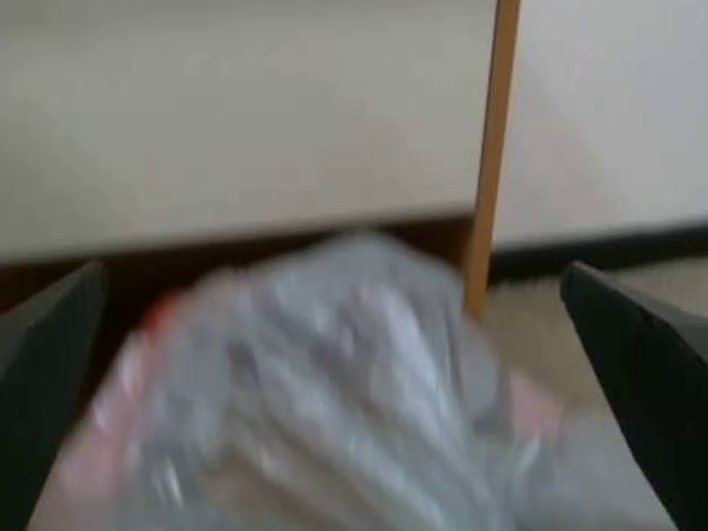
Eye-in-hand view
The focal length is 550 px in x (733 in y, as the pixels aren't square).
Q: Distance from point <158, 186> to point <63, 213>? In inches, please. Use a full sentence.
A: Taking depth into account, point <63, 213> and point <158, 186> are 2.2 inches apart.
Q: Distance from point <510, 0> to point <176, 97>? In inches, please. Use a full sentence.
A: Taking depth into account, point <176, 97> and point <510, 0> are 7.2 inches apart.
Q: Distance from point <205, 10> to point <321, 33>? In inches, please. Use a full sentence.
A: Taking depth into account, point <321, 33> and point <205, 10> are 2.4 inches apart.
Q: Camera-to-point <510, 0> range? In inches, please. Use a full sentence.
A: From the lens, point <510, 0> is about 12.1 inches away.
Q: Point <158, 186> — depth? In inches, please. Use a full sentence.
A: Seen from the camera, point <158, 186> lies at a depth of 11.9 inches.
